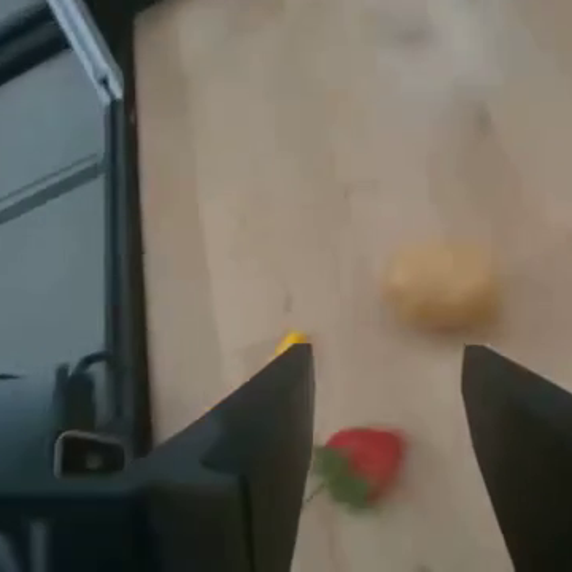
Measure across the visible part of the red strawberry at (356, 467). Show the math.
Actual span ≈ 3.5 cm
Endpoints: (351, 505), (362, 428)
Span in pixels = sqrt((362 - 351)^2 + (505 - 428)^2) = 78 px
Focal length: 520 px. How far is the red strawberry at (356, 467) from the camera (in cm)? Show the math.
Distance from the camera = focal length * actual span / span in pixels = 520 * 3.5 / 78 = 23.3 cm
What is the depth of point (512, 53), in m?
0.31
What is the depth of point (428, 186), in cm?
29.1
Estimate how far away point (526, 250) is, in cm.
26.2
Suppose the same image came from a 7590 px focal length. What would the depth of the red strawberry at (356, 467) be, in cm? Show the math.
Distance from the camera = focal length * actual span / span in pixels = 7590 * 3.5 / 78 = 340.6 cm
